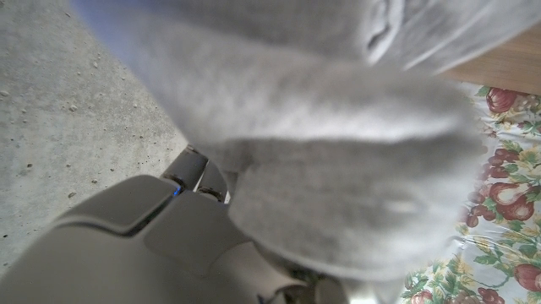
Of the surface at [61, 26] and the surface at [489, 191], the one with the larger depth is the surface at [489, 191].
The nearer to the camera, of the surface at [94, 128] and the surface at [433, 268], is the surface at [94, 128].
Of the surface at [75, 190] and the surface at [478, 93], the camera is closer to the surface at [75, 190].
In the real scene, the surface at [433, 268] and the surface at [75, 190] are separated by 835mm, point to point.
